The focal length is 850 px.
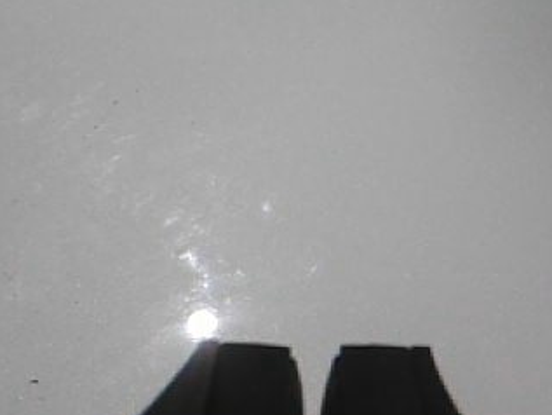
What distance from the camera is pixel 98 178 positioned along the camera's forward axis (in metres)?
0.396

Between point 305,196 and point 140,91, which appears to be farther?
point 140,91

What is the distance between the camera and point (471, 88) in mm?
415

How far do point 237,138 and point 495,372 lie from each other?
0.162 metres

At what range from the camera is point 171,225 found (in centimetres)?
37.6

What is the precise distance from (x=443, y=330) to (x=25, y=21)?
28.1cm

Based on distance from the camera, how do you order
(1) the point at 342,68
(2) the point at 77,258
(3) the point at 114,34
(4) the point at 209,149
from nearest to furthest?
(2) the point at 77,258, (4) the point at 209,149, (1) the point at 342,68, (3) the point at 114,34

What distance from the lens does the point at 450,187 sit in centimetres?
37.8

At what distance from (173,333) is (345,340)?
6.9cm

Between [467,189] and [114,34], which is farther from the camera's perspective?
[114,34]

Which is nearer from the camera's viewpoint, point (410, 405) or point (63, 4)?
point (410, 405)

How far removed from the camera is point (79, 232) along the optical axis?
1.239 feet

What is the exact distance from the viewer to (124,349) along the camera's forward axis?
1.119 ft

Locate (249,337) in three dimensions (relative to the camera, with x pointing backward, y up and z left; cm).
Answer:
(-34.1, -5.2, 1.0)

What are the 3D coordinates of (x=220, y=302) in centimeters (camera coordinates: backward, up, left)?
(-35.1, -3.9, 2.3)

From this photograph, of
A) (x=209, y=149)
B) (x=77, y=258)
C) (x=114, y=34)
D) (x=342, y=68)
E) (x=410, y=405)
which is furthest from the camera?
(x=114, y=34)

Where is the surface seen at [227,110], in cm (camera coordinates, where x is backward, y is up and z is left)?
(-41.6, 4.7, 2.4)

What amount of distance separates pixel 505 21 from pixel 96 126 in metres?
0.215

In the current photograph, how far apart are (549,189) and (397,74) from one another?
98mm

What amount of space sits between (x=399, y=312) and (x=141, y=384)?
0.344ft

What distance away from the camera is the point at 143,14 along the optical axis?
0.464m

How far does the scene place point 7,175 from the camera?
1.315 ft

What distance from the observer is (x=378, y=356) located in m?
0.111
